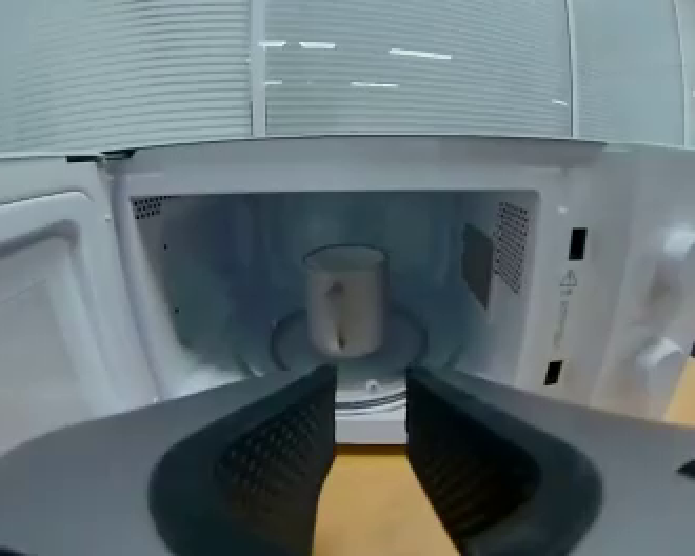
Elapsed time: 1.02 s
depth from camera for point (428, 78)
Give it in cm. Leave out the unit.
74.7
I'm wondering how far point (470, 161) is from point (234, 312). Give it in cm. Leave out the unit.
32.2
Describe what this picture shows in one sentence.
A gripper with dark fingertips faces an open white microwave that has a pale mug on the turntable inside.
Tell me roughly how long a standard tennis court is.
A standard tennis court is about 23.8 metres (78 feet) long.
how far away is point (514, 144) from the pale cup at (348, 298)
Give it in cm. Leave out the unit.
18.0
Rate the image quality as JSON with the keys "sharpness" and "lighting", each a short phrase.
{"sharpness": "somewhat soft", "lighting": "adequate, with a cool tint"}
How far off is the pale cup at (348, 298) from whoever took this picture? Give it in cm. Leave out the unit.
27.8
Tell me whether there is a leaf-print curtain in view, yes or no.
No, there isn't.
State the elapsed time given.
1.02 s
